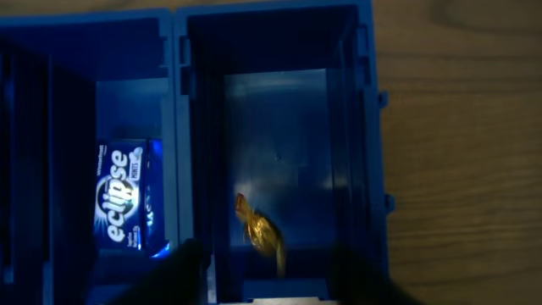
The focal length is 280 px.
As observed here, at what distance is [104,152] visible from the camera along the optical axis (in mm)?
191

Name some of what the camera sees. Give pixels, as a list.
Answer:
- gold-wrapped candy [260, 232]

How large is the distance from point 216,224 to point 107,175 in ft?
0.28

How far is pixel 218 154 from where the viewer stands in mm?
188

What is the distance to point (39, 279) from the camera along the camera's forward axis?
16.2cm

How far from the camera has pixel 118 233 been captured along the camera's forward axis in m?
0.19

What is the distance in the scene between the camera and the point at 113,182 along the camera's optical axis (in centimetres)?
19.0

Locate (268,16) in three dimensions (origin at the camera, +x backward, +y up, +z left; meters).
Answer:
(-0.145, 0.073, 0.001)

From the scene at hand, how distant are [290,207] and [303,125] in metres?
0.06

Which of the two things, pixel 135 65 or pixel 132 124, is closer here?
pixel 135 65

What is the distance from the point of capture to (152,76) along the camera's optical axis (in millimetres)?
213

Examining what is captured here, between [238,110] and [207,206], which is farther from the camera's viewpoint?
[238,110]

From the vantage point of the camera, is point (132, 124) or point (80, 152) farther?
point (132, 124)

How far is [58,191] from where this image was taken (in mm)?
173

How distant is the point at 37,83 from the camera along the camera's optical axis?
6.53 inches

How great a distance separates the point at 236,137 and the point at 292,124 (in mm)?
44

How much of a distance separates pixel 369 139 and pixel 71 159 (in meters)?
0.19

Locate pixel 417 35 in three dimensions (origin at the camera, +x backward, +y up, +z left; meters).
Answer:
(-0.221, 0.096, -0.118)
